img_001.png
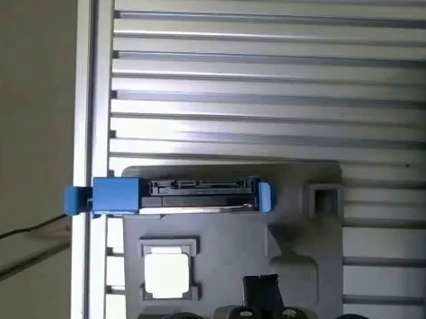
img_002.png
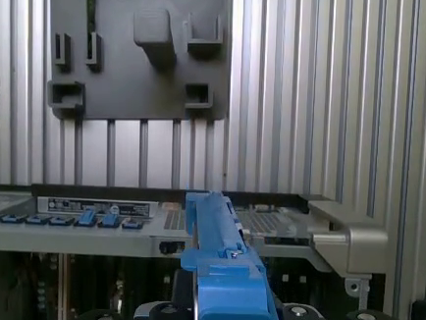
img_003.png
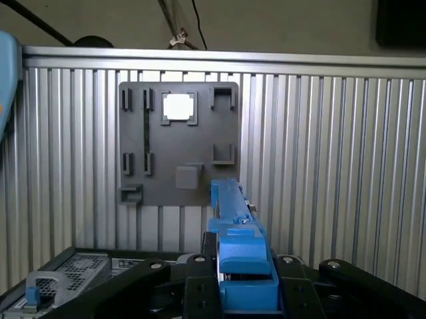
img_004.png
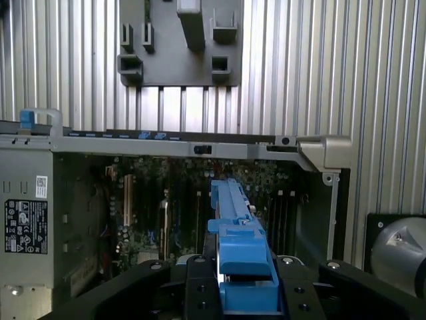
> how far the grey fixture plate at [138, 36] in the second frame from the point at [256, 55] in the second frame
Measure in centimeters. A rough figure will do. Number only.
19
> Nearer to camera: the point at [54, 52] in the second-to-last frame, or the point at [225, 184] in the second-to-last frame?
point at [225, 184] in the second-to-last frame
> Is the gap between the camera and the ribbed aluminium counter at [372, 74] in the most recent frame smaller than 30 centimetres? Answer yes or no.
no
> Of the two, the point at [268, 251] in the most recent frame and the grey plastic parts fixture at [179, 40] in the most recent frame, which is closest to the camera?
point at [268, 251] in the most recent frame
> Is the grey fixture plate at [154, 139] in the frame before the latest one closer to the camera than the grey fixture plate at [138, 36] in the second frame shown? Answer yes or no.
no
